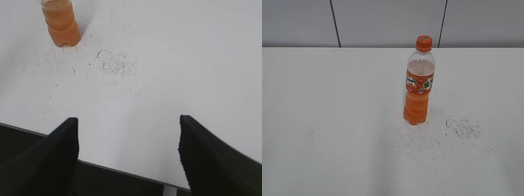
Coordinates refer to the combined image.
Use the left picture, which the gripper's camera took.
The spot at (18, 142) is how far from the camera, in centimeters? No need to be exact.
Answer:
99 centimeters
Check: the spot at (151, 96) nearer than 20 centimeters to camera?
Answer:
no
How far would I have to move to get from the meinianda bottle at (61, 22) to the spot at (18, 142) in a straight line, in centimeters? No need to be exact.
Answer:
84 centimeters
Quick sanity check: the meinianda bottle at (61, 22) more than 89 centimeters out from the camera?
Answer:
no
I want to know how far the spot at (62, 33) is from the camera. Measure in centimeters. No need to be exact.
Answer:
39 centimeters
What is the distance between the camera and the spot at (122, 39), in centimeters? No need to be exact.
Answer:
45 centimeters
